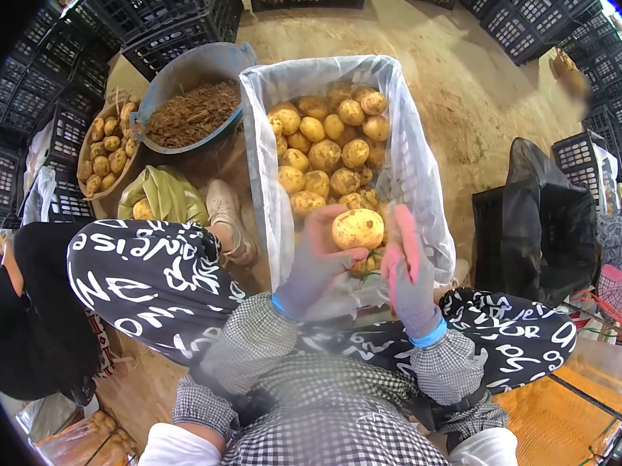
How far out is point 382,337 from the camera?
385 mm

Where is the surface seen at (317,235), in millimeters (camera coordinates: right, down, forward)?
(9, 4, 334)

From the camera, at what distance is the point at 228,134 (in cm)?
69.8

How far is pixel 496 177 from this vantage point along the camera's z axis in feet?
2.289

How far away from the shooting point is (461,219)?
695mm

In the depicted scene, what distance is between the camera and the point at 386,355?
35.1cm

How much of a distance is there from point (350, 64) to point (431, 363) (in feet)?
1.856

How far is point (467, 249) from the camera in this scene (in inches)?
26.88

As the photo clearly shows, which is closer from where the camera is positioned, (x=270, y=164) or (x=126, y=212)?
(x=270, y=164)

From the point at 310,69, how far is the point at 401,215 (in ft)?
1.231

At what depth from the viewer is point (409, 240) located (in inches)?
11.00

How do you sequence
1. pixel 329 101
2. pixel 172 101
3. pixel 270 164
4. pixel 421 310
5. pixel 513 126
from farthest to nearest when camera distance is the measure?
pixel 513 126
pixel 172 101
pixel 329 101
pixel 270 164
pixel 421 310

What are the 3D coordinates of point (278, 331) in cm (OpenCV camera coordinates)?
(-4.5, 13.2, 30.1)

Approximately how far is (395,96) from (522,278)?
21.65 inches

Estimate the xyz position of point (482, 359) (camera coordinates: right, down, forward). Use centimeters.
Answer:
(27.4, 20.6, 27.3)

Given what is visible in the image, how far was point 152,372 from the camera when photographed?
725 mm

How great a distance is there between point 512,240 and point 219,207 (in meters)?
0.773

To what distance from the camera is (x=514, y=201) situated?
1.453ft

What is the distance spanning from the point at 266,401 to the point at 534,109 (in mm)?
1687

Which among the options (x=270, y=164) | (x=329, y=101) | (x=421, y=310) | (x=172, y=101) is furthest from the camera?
(x=172, y=101)

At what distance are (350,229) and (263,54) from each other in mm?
898

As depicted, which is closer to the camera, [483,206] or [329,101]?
[329,101]
